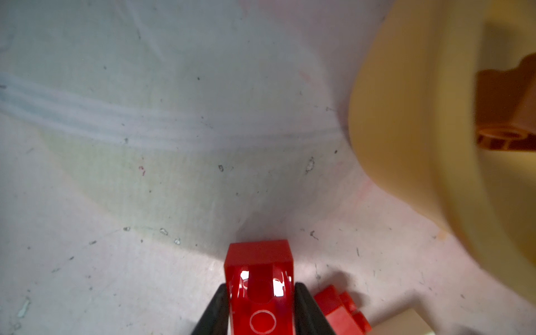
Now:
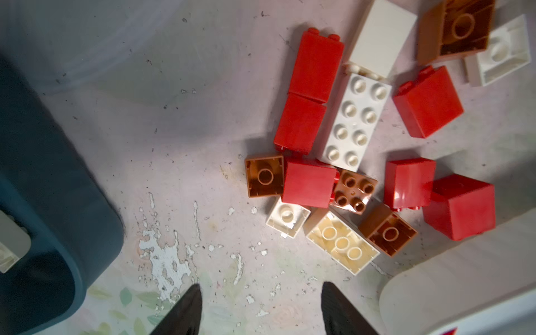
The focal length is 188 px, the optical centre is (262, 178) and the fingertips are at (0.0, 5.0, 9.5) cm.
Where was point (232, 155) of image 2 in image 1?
[175, 333]
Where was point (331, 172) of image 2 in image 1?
out of view
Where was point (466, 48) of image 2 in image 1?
out of view
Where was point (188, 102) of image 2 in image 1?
[160, 245]
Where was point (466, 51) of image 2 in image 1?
out of view
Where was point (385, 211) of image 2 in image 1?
out of view
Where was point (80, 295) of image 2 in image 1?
out of view
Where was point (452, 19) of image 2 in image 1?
out of view
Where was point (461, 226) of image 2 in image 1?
out of view
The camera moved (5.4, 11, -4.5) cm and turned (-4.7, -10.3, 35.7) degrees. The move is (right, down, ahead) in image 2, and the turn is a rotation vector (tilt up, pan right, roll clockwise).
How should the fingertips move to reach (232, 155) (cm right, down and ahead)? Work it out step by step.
Match in image 1: (175, 333)
Lens distortion: small
Corrected for the turn = (175, 333) rotated by (4.7, 10.3, -35.7) degrees = (306, 317)
Disparity in y = 317 - 155 = 162 px
Pixels from centre = 317 - 178 = 139 px
Depth = (focal length × move down - pixels from centre × move ahead) / disparity = (188 × 11 - 139 × (-4.5)) / 162 = (2068 - (-625.5)) / 162 = 2693.5 / 162 = 16.6 cm
Right of the camera ≈ -2.6 cm
Down from the camera ≈ -1.9 cm
From the fingertips = (right, down, depth) - fingertips = (-2.6, -1.9, 16.6) - (0.0, 5.0, 9.5) = (-2.6, -6.9, 7.1) cm
Would the fingertips close on that exact spot? no
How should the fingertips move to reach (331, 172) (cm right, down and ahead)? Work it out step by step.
Match in image 1: out of view, so can't triangulate
Depth by eye ≈ 14.8 cm
Right of the camera = (x - centre x) × depth / focal length = (331 - 262) × 14.8 / 188 = 5.4 cm
Down from the camera = (y - centre y) × depth / focal length = (172 - 178) × 14.8 / 188 = -0.5 cm
From the fingertips = (right, down, depth) - fingertips = (5.4, -0.5, 14.8) - (0.0, 5.0, 9.5) = (5.4, -5.5, 5.3) cm
Would the fingertips close on that exact spot? no
